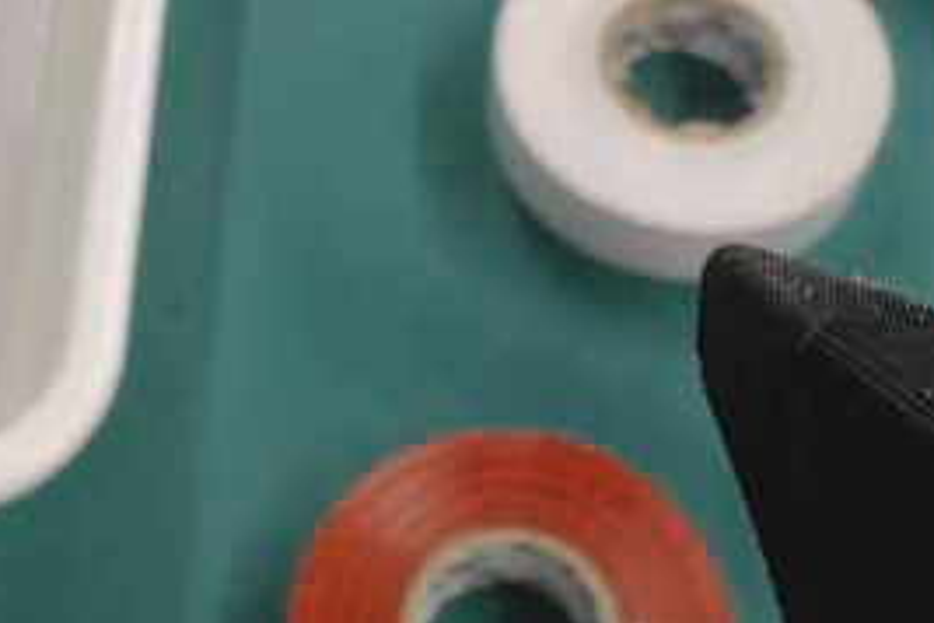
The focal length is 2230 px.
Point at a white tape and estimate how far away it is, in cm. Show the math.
Pixel: (645, 183)
Edge pixels: (491, 92), (890, 92)
Apparent size = 890 - 491 = 399 px
Real size ~ 7.6 cm
Distance from the camera = focal length * real size / apparent size = 2230 * 7.6 / 399 = 42.5 cm
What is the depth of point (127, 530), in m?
0.397
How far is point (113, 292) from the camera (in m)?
0.376
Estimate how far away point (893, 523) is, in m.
0.128
